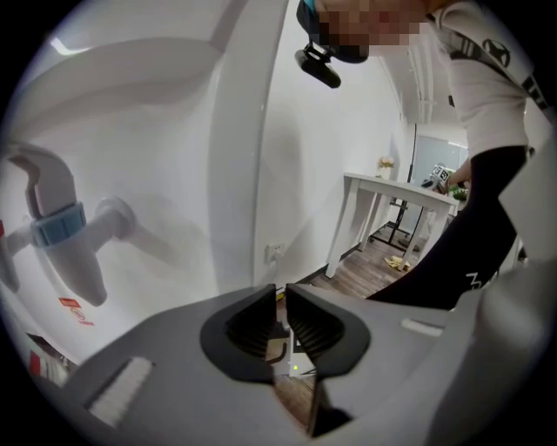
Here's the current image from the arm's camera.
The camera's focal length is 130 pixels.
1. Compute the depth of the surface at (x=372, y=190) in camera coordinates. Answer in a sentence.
By my estimate, the surface at (x=372, y=190) is 59.8cm from the camera.
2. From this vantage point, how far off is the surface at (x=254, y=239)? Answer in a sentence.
The surface at (x=254, y=239) has a depth from the camera of 44.6cm.
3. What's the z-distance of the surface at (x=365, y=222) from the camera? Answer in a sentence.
In camera coordinates, the surface at (x=365, y=222) has a depth of 118.3cm.
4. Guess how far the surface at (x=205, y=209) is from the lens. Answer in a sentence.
The surface at (x=205, y=209) sits 31.8cm from the camera.
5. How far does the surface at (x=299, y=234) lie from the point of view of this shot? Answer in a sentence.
In this image, the depth of the surface at (x=299, y=234) is roughly 59.2cm.
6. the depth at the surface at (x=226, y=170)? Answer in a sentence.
The surface at (x=226, y=170) appears at a camera distance of 31.5cm.
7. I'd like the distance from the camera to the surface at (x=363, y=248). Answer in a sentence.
Measured from the camera, the surface at (x=363, y=248) is 127.9cm away.
